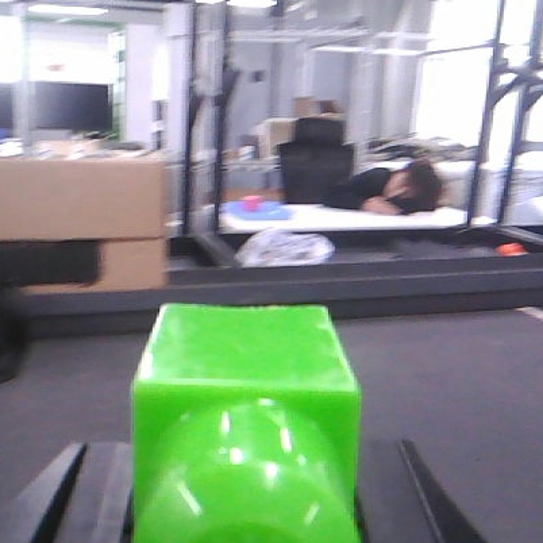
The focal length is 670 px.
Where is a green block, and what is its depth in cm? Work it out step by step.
Position in the image: (245, 385)
Opposite edges: (133, 476), (357, 476)
Apparent span = 357 − 133 = 224 px
Physical span ≈ 3.1 cm
Depth = focal length × physical span ÷ apparent span = 670 × 3.1 ÷ 224 = 9.3 cm
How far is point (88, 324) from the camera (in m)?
1.03
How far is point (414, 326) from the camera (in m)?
1.18
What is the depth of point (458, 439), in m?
0.79
